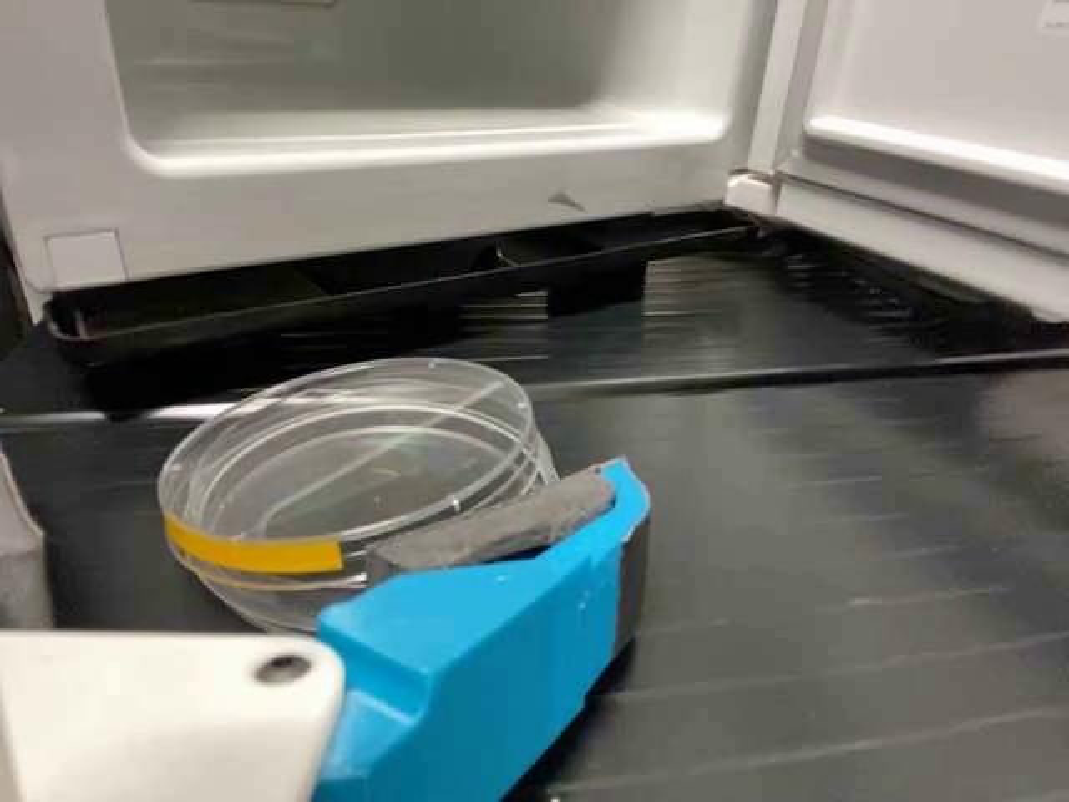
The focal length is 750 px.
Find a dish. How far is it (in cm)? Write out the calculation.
Pixel: (359, 468)
Edge pixels: (189, 569), (503, 374)
Size in the image = sqrt((503 - 189)**2 + (569 - 374)**2) = 370 px
Real size ~ 10.2 cm
Depth = focal length * real size / size in the image = 750 * 10.2 / 370 = 20.7 cm
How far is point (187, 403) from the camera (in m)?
0.255
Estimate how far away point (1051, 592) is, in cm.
18.8
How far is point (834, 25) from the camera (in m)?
0.319
